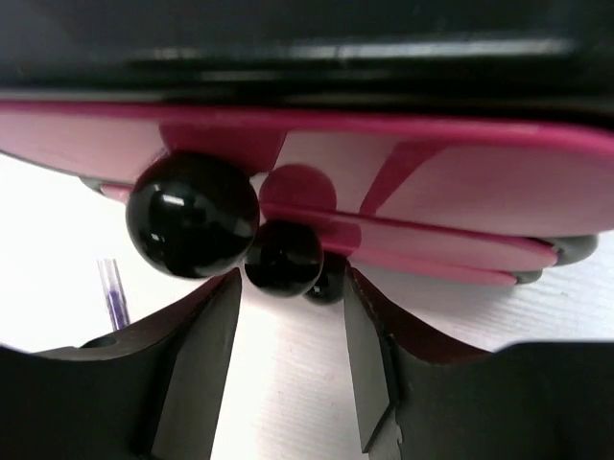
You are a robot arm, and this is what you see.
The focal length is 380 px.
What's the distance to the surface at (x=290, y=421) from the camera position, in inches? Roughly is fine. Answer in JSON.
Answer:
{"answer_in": 9}
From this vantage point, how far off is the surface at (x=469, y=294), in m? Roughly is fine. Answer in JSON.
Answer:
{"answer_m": 0.21}
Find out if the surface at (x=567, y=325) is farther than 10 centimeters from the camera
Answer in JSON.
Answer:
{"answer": true}
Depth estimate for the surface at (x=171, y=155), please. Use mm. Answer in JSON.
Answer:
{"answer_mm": 85}
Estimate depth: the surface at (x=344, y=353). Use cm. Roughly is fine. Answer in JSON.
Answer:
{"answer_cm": 22}
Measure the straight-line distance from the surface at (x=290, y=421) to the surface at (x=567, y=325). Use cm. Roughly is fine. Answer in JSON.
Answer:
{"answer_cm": 16}
